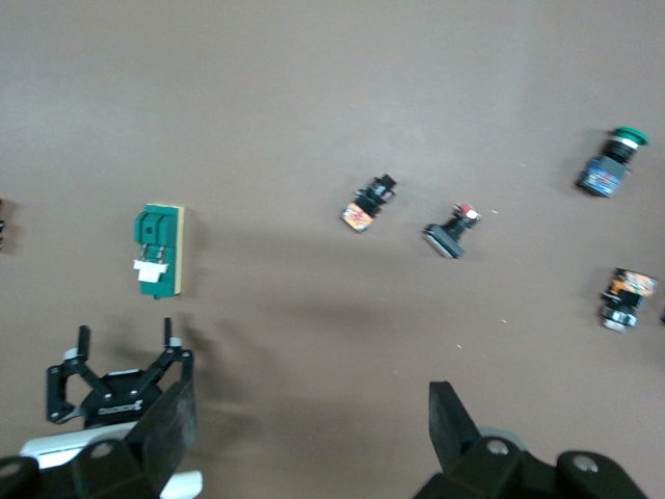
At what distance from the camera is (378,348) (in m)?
0.550

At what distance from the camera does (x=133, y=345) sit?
57.6 centimetres

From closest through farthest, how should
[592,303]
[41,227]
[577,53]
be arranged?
[577,53], [592,303], [41,227]

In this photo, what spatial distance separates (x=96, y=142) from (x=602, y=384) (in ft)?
2.464

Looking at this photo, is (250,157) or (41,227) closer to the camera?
(250,157)

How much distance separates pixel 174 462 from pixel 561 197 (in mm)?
519

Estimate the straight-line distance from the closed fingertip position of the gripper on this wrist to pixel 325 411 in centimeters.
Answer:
44.0

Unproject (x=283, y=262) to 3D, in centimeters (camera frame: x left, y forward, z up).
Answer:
(7.0, 54.1, -1.5)

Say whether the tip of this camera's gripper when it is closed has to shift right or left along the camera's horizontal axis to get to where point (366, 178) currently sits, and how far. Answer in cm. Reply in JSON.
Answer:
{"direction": "right", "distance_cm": 5.0}

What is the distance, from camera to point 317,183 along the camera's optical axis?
521 mm

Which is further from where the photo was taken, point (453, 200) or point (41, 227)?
point (41, 227)

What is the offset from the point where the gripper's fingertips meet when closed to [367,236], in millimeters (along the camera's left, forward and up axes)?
(-53, 363, 79)

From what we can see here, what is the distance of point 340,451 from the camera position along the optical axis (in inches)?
22.79

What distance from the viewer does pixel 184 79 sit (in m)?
0.511

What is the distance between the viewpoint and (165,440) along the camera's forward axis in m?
0.125

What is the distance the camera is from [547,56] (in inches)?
18.80

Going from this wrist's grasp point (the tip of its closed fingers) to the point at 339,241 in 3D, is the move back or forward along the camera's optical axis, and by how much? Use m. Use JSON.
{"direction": "forward", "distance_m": 0.367}

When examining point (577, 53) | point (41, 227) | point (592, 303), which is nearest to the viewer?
point (577, 53)

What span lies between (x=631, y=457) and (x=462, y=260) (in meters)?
0.364

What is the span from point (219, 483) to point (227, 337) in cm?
23.4

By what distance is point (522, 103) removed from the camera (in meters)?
0.488

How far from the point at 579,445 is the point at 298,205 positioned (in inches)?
19.95

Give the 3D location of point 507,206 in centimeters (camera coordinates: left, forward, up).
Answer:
(-21.8, 50.8, 5.7)

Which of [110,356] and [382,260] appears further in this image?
[110,356]

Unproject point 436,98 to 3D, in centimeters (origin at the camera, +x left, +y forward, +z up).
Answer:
(-12.5, 49.4, 18.8)

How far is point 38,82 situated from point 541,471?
2.212 ft

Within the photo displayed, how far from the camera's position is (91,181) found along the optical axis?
1.778 ft
